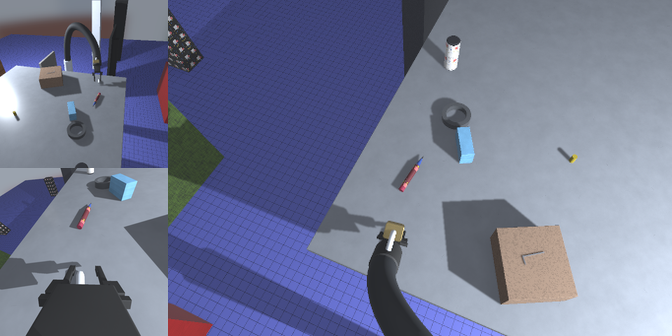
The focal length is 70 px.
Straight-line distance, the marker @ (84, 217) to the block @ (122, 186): 7.8 in.
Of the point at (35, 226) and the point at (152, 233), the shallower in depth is the point at (152, 233).
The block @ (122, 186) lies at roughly 10.3 in from the camera.
